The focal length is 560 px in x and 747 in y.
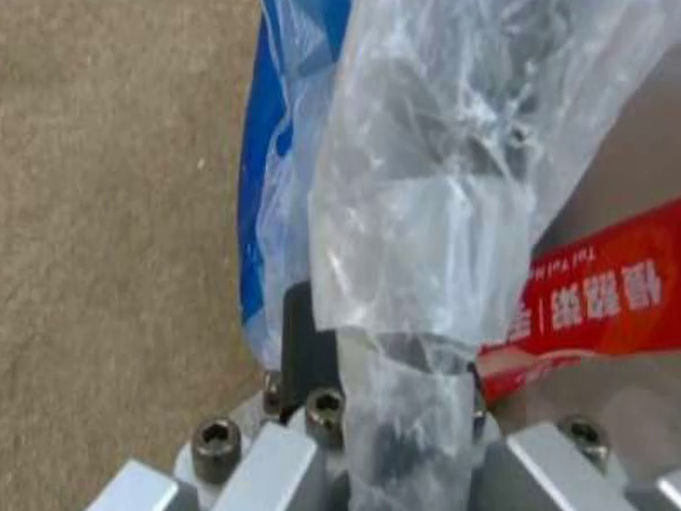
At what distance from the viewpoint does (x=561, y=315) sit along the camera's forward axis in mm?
246

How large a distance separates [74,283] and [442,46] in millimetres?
318

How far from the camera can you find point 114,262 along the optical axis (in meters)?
0.357

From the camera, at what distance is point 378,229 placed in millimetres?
92

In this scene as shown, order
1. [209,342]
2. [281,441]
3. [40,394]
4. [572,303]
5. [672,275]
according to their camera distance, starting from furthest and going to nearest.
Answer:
[209,342] > [40,394] > [572,303] > [672,275] > [281,441]

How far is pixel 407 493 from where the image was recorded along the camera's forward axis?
0.091 m

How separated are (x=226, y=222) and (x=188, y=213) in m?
0.027

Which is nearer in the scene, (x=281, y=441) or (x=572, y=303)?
(x=281, y=441)

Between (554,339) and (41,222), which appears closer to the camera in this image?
(554,339)

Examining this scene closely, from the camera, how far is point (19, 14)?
1.282ft

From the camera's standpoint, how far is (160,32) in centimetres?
41.9

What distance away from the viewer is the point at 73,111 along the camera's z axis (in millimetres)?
380

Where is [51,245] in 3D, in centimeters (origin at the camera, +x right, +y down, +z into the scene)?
(-18.9, -0.5, 34.8)

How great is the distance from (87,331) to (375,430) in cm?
30.0

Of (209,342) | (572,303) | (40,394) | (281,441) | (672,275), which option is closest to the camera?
(281,441)

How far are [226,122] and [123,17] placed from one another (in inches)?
3.95

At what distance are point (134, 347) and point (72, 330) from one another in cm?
3.9

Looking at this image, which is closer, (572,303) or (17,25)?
(572,303)

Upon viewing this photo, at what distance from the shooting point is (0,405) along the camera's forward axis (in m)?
0.313

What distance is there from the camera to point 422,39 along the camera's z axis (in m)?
0.092

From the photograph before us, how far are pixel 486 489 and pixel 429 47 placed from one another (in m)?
0.058

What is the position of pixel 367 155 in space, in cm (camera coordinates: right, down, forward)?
(0.4, -1.3, 9.4)

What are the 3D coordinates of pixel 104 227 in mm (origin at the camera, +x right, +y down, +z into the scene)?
(-159, -14, 362)
